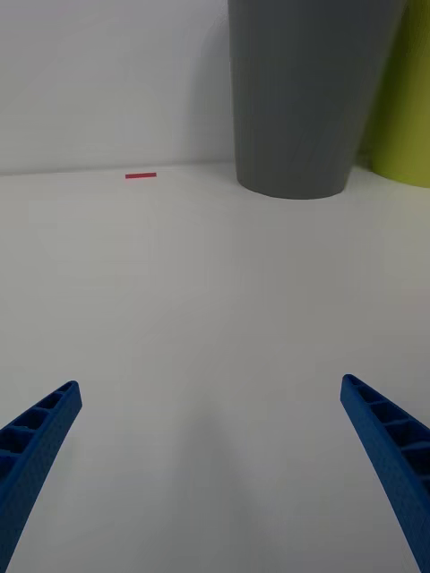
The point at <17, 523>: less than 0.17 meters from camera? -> yes
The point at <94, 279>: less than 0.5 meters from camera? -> yes
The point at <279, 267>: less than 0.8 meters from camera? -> yes
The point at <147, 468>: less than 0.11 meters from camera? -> no
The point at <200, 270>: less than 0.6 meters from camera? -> yes
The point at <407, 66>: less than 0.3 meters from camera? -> no
